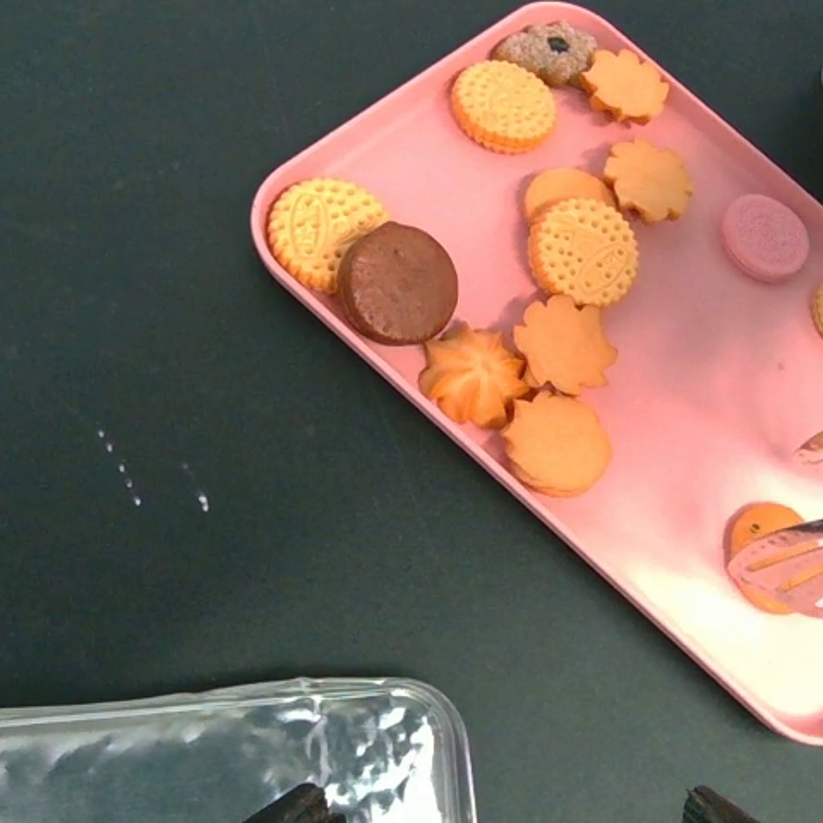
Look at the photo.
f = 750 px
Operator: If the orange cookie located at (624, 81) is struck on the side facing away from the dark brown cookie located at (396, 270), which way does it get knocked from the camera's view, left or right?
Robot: Left.
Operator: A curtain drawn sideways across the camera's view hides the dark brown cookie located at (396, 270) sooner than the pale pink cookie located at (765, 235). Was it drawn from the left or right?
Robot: Left.
